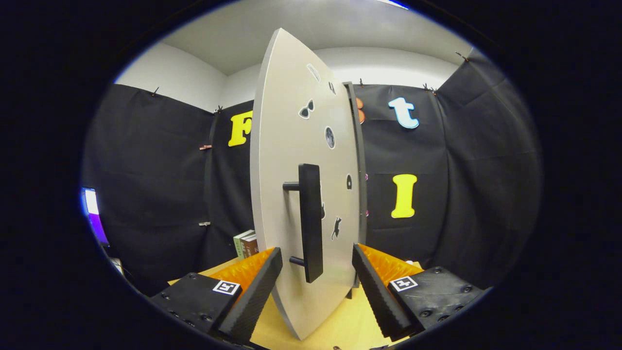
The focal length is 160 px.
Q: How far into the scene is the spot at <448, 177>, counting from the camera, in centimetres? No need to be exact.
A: 76 cm.
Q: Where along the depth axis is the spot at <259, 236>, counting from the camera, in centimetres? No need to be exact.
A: 14 cm.
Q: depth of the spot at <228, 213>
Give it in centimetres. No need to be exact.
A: 107 cm.
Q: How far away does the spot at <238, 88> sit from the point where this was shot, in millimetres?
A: 1262 mm.
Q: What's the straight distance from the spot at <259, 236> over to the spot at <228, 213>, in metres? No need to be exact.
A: 1.13 m.
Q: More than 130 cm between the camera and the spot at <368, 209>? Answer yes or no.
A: No.
